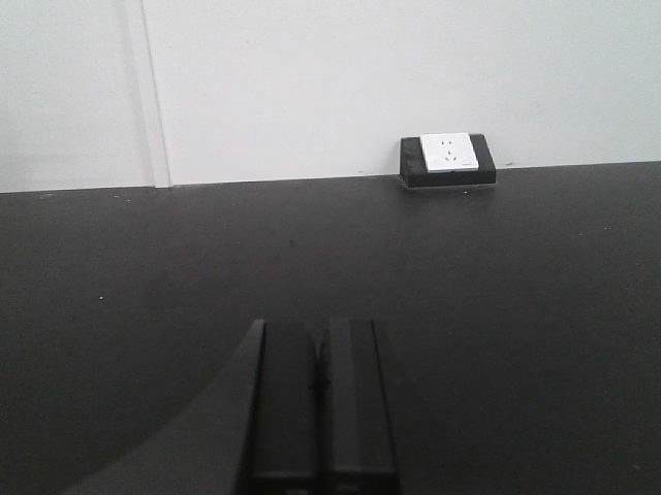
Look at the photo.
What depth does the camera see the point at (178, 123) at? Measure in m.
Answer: 0.869 m from the camera.
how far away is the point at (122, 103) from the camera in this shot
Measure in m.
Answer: Roughly 0.852 m.
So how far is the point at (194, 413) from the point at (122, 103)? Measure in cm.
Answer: About 85.8 cm, straight-line.
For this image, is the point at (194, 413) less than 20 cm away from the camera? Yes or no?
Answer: Yes
